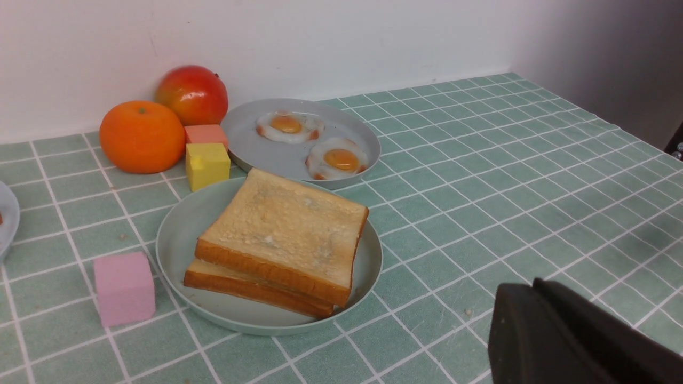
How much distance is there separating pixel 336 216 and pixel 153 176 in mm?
199

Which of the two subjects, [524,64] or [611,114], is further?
[611,114]

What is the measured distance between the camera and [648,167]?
715mm

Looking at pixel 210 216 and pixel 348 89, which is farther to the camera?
pixel 348 89

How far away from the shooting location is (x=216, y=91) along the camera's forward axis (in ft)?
1.73

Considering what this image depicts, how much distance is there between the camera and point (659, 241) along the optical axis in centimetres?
55.1

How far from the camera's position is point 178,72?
516 mm

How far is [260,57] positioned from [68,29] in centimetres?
21.3

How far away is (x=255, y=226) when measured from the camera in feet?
1.23

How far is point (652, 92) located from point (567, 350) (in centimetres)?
173.3

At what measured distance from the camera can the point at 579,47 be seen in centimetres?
107.7

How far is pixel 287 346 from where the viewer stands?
34.6 centimetres

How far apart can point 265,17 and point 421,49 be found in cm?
29.2

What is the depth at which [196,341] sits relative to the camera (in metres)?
0.34

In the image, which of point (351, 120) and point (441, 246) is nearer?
point (441, 246)

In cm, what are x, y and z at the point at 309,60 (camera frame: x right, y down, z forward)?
(-4.7, -18.6, 64.8)

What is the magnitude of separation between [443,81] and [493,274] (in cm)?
48.9

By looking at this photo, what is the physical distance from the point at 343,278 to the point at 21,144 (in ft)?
1.21

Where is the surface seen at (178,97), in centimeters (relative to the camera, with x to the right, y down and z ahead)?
(-17.3, -10.5, 50.4)

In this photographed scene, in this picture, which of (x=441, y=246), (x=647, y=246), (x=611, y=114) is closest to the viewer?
(x=441, y=246)

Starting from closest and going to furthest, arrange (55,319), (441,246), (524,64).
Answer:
1. (55,319)
2. (441,246)
3. (524,64)

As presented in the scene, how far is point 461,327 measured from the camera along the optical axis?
0.39m

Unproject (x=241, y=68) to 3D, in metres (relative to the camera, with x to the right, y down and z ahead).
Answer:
(-0.126, -0.160, 0.594)
